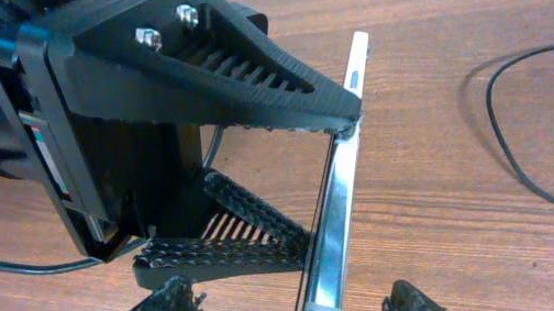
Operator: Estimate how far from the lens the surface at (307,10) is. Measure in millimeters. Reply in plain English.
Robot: The surface at (307,10) appears at a camera distance of 525 mm.
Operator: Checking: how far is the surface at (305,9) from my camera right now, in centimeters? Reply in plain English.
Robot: In this image, the depth of the surface at (305,9) is roughly 52.8 cm.
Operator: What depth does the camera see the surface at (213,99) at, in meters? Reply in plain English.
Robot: Looking through the camera, the surface at (213,99) is about 0.098 m away.
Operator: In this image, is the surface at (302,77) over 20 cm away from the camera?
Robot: No
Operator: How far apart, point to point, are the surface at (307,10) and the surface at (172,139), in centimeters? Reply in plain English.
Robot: Between the surface at (307,10) and the surface at (172,139), the distance is 42.4 cm.
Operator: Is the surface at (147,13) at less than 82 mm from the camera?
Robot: No
